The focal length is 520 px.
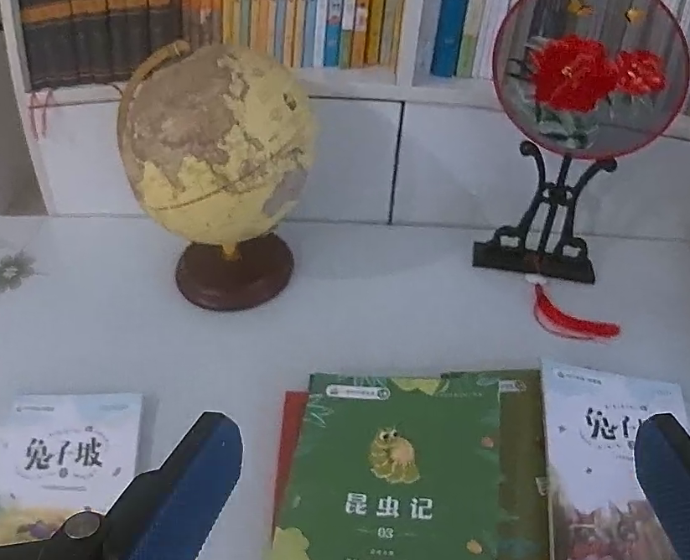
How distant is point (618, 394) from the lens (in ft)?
1.428

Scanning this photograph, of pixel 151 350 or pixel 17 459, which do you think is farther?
pixel 151 350

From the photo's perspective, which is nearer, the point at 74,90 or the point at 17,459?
the point at 17,459

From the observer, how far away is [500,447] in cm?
39.9

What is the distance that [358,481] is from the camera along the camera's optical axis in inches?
15.13

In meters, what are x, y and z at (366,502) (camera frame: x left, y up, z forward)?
(-0.012, -0.170, 0.369)

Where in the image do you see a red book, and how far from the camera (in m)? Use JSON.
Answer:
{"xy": [285, 460], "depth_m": 0.417}

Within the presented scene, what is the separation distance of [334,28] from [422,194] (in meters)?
0.237

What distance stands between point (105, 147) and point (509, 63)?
495mm

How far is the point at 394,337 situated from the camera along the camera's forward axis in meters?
0.528

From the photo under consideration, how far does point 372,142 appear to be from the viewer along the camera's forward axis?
597 mm

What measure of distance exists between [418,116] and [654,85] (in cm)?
26.8

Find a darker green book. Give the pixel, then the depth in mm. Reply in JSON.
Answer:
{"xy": [519, 495], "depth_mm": 366}

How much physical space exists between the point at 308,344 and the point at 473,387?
6.97 inches

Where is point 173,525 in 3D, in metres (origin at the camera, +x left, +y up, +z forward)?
(0.032, -0.043, 0.081)

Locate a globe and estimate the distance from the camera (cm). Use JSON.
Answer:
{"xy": [217, 152], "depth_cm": 40.1}

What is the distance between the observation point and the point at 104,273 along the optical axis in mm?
590

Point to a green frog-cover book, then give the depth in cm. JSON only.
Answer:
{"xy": [386, 508], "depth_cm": 36.3}

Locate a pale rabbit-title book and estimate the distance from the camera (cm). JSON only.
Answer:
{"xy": [608, 495], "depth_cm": 35.3}

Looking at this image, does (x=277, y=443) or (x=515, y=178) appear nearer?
(x=277, y=443)

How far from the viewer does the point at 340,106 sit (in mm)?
569

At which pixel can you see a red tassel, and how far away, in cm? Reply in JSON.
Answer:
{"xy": [569, 322], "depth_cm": 53.8}

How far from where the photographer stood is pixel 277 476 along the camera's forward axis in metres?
0.407
